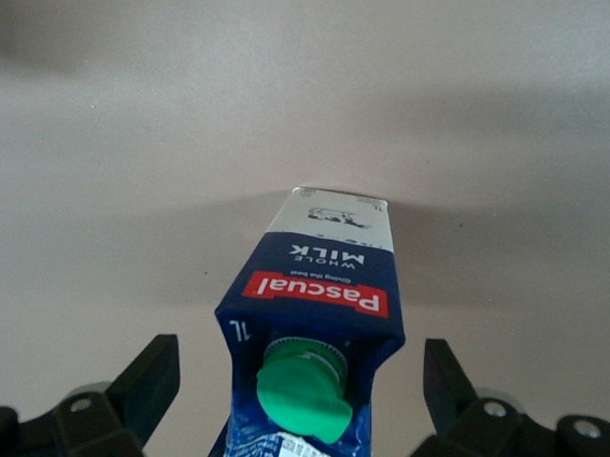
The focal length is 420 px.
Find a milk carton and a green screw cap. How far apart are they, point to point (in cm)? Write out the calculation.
Milk carton: at (315, 306), depth ≈ 15.8 cm
Green screw cap: at (300, 390), depth ≈ 14.5 cm
Gap across the image ≈ 2.7 cm
Depth gap = 15.8 - 14.5 = 1.3 cm
Straight-line distance = sqrt(gap across the image^2 + depth gap^2) = sqrt(2.7^2 + 1.3^2) = 3.0 cm
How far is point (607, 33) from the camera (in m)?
0.288
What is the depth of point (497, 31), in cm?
29.2
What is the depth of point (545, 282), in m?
0.341
